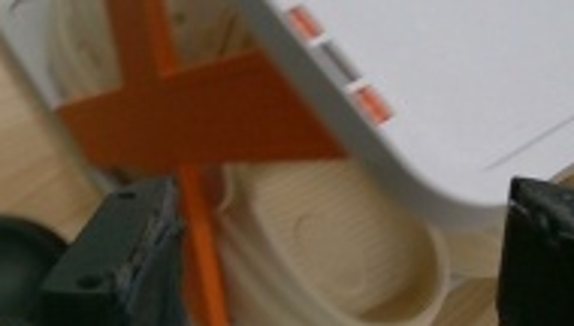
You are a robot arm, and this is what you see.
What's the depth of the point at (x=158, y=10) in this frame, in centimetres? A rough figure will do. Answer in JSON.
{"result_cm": 21}
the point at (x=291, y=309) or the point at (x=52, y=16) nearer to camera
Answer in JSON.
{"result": "point at (x=291, y=309)"}
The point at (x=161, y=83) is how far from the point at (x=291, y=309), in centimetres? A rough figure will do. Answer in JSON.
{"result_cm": 10}
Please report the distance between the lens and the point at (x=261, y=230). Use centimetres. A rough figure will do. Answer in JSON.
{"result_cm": 25}
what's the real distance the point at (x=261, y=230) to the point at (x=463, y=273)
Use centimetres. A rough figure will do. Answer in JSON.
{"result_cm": 14}
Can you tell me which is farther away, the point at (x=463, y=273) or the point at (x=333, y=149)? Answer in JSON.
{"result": "point at (x=463, y=273)"}
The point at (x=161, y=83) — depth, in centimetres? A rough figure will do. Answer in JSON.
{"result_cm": 21}
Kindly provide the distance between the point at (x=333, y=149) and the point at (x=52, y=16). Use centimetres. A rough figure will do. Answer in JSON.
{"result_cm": 22}
